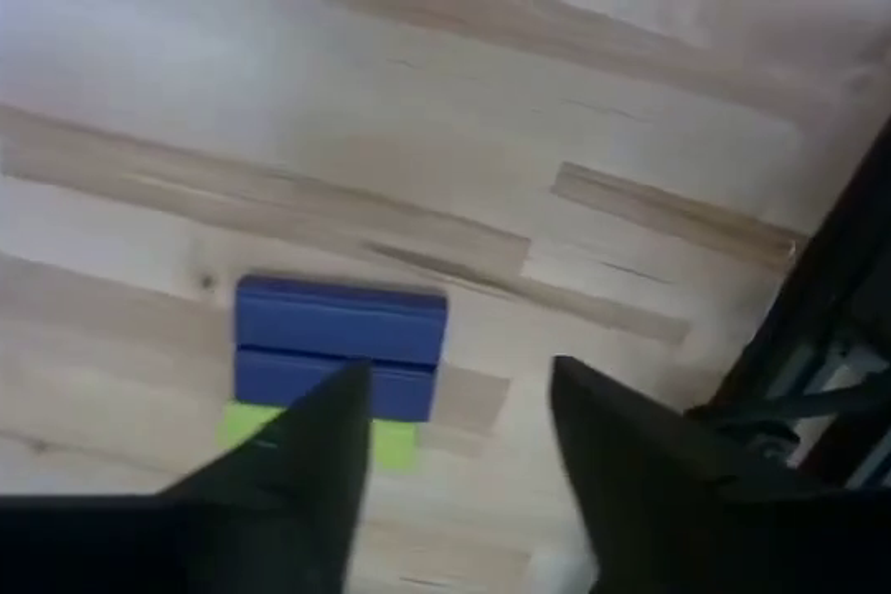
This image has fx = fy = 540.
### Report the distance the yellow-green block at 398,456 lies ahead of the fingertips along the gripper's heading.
8.3 centimeters.

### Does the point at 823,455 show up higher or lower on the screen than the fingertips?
Lower.

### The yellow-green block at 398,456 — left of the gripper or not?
Yes.

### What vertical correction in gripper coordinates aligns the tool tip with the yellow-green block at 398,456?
Down 8.1 centimeters.

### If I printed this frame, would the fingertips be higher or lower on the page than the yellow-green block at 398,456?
Higher.

